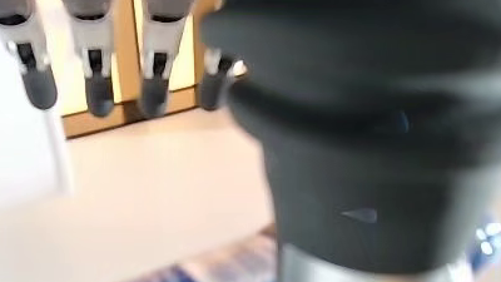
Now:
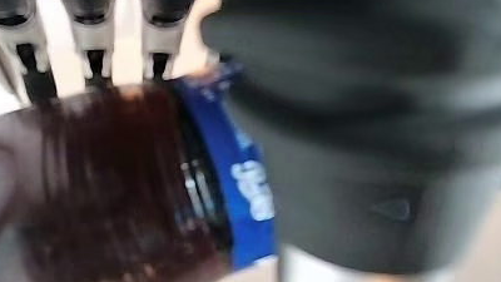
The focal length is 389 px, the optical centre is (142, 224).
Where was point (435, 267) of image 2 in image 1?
on the gripper
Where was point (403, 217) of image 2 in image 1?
on the gripper
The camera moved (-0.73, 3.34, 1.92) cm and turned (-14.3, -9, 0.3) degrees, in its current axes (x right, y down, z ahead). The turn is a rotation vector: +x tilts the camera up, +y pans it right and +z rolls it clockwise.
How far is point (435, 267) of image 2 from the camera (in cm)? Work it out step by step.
Same point in image 1: it moves with the camera, so can't triangulate
Depth by eye: about 6.2 cm
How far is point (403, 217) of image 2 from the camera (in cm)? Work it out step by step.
Same point in image 1: it moves with the camera, so can't triangulate
Depth by eye: about 5.8 cm
